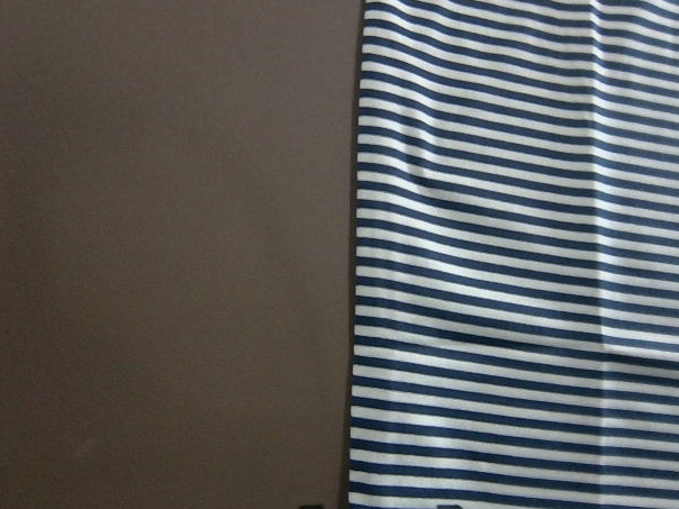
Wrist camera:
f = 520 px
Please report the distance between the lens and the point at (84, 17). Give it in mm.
174 millimetres
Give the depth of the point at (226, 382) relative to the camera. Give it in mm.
166 millimetres
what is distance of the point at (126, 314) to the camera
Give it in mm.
165 millimetres
